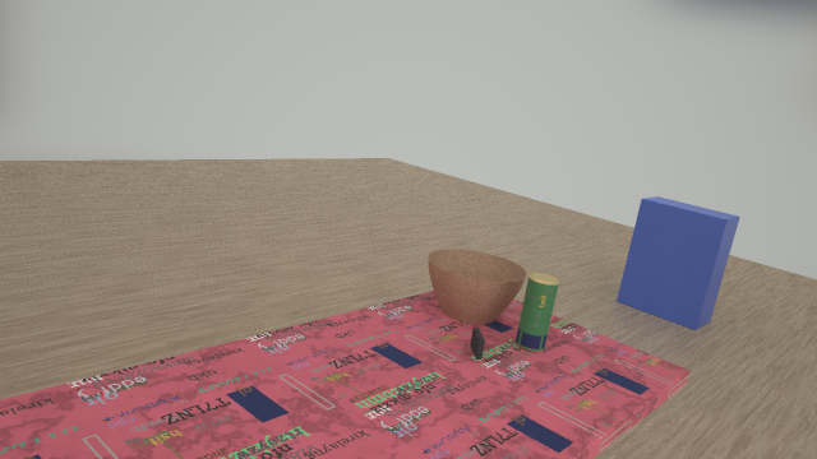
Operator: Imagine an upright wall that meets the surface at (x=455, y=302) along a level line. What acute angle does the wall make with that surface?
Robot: Approx. 26°.
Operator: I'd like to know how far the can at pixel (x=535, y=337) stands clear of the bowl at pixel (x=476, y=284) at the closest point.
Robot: Approx. 3.7 centimetres.
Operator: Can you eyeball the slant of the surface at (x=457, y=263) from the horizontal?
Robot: Approx. 72°.
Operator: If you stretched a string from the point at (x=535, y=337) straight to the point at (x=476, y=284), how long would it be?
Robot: Approx. 13.8 centimetres.
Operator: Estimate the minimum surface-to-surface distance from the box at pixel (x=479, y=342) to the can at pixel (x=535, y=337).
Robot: Approx. 8.1 centimetres.
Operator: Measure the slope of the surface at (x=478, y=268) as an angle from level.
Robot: Approx. 71°.
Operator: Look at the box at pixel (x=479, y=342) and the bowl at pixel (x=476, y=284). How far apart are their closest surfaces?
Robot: Approx. 7.6 centimetres.
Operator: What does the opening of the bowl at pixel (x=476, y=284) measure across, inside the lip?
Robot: Approx. 19.2 centimetres.
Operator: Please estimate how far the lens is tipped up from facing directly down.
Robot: Approx. 76°.
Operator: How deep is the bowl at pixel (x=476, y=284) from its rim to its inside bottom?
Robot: Approx. 9.9 centimetres.
